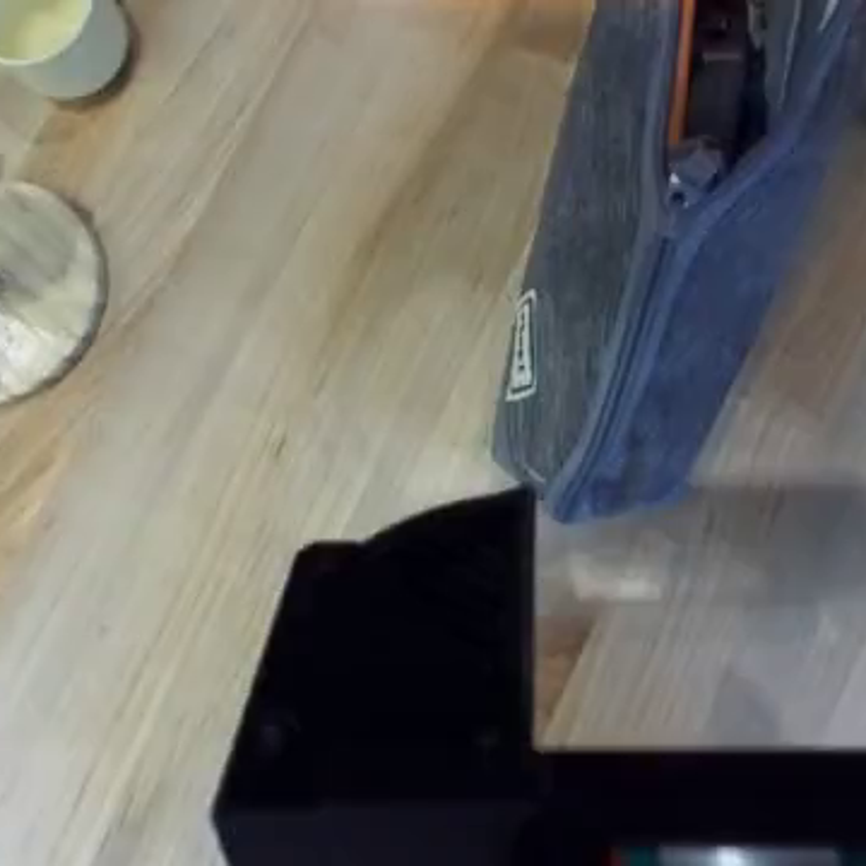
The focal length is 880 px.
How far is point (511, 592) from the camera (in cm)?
12.8
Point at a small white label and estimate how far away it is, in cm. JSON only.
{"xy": [520, 371], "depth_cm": 32.3}
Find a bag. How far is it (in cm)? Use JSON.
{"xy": [669, 217], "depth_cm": 25.8}
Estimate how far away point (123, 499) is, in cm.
36.5
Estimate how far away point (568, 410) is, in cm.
28.7
